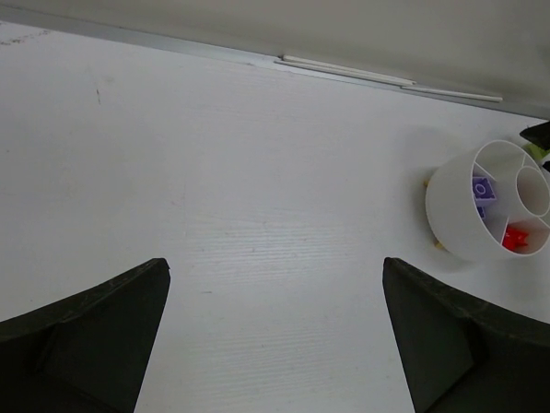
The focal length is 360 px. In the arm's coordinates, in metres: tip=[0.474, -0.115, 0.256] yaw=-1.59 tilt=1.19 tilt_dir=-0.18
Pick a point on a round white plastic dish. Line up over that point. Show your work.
Round white plastic dish: at (522, 207)
Spot straight below the gripper: (190, 301)
Error right in the picture ≈ 0.349 m
Error up in the picture ≈ 0.106 m
Picture right, in the arm's axes = (cos(yaw), sin(yaw)) = (cos(-1.59), sin(-1.59)) = (-0.019, -1.000)
Picture up, in the arm's axes = (-sin(yaw), cos(yaw)) = (1.000, -0.019)
Move = error right × picture right + error up × picture up = 0.349 × (-0.019, -1.000) + 0.106 × (1.000, -0.019) = (0.099, -0.351) m
Target = tip + move = (0.474, -0.115) + (0.099, -0.351) = (0.573, -0.466) m
Length of the move = √(0.099² + (-0.351)²) = 0.365 m
Lined up already (within 0.02 m)? 0.365 ≥ 0.02, so no
